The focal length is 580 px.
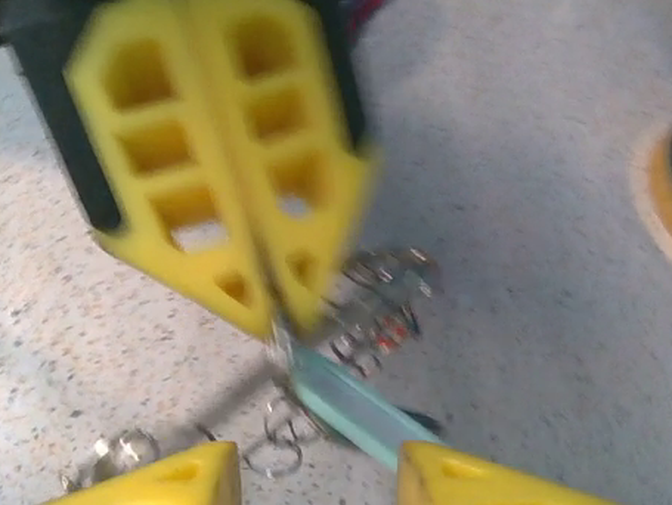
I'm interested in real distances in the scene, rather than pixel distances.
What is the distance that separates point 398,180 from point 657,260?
0.605ft

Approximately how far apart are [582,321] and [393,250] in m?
0.125

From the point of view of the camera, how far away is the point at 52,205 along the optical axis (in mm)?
320

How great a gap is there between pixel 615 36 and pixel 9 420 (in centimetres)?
52.8

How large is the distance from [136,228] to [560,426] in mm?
297

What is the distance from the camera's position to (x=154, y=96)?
101 millimetres

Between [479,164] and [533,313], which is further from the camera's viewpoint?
[479,164]

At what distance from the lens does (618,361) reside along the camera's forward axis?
35.4 centimetres

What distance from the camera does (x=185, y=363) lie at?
0.974 feet

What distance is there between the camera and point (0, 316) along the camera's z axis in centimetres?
28.7

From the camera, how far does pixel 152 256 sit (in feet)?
0.325

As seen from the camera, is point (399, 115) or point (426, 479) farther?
point (399, 115)

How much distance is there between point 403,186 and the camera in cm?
37.9

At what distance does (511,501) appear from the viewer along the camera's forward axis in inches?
2.82

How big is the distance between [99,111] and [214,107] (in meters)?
0.018

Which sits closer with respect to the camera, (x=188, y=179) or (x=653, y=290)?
(x=188, y=179)

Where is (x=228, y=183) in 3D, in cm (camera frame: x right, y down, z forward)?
(-1.9, -1.2, 10.0)

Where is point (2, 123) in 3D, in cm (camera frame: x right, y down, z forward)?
(-20.0, -7.8, 33.7)

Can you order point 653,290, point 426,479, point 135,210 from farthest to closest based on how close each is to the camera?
1. point 653,290
2. point 135,210
3. point 426,479

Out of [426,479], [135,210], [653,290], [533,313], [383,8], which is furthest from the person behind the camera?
[383,8]

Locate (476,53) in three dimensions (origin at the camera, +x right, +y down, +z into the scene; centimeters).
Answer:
(10.8, -15.4, 45.3)

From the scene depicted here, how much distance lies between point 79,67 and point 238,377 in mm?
231

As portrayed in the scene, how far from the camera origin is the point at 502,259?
37.0 centimetres
